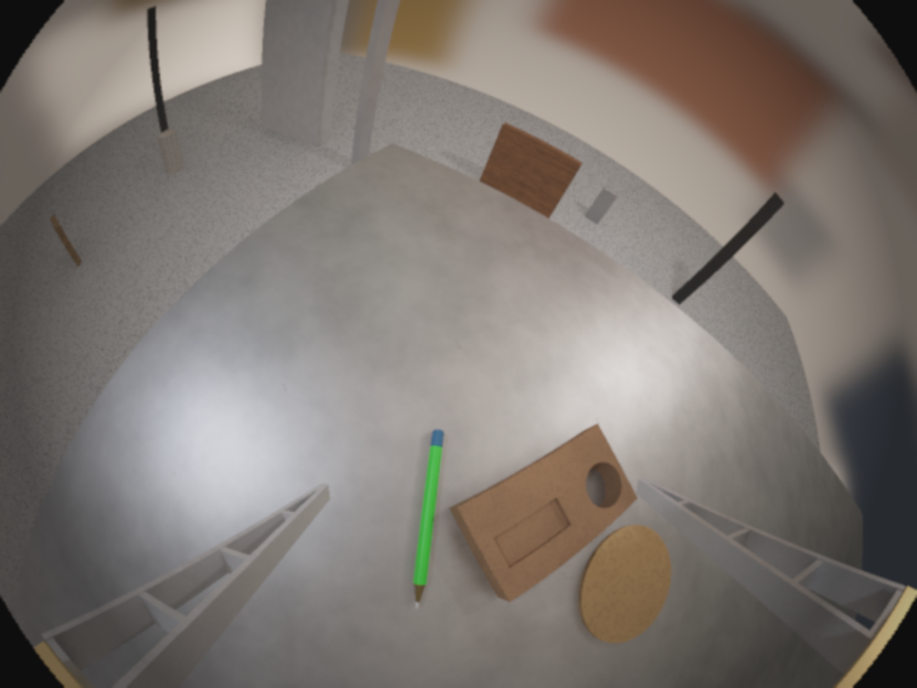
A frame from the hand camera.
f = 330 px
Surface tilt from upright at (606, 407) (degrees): 90°
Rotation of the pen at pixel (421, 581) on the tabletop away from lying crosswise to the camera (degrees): 84°
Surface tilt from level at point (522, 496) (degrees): 0°
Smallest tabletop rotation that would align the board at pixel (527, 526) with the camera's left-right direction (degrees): 27°
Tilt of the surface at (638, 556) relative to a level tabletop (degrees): 0°
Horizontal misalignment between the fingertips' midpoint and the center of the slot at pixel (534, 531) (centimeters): 6.8cm
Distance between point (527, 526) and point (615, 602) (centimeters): 11.1cm
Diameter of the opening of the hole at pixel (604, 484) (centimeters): 3.5cm
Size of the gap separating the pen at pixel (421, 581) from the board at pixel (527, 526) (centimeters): 1.0cm
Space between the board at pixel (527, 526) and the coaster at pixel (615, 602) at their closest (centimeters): 1.5cm
